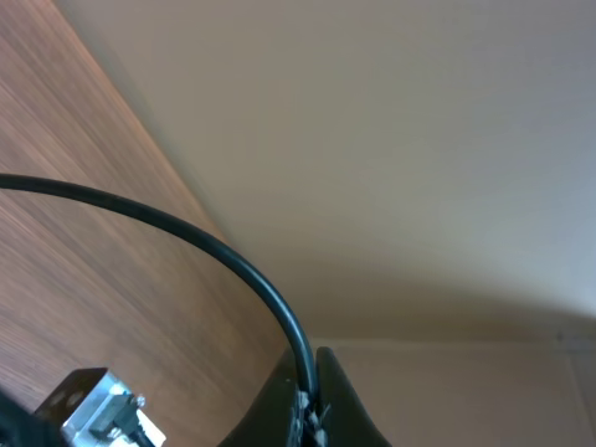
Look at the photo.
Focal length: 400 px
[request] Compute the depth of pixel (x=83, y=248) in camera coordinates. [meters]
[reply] 0.507
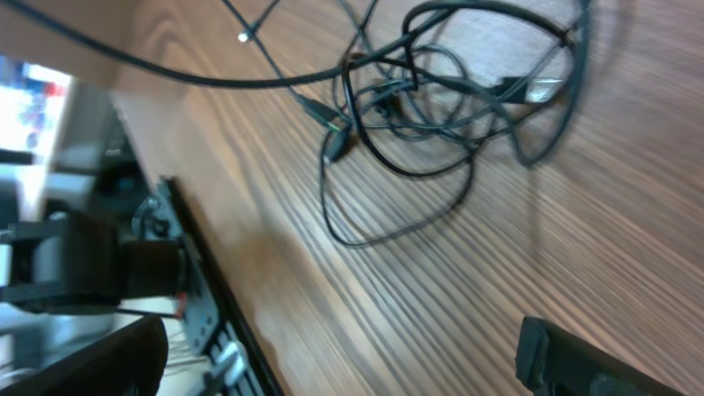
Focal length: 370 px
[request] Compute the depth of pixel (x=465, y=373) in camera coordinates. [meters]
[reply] 0.219
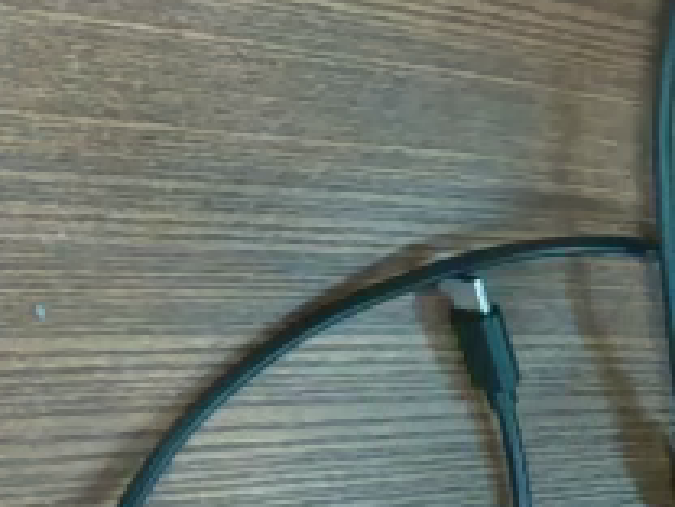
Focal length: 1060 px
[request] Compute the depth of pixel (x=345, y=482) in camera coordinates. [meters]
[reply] 0.189
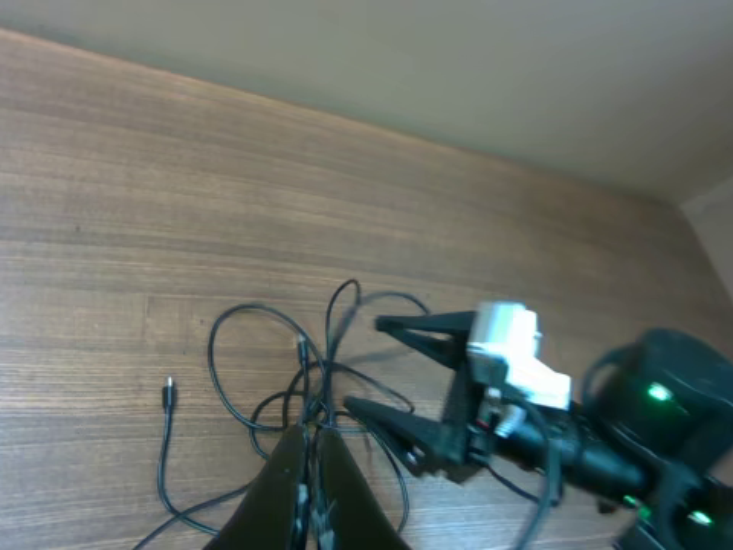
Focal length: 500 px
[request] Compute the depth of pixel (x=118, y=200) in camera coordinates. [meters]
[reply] 0.430
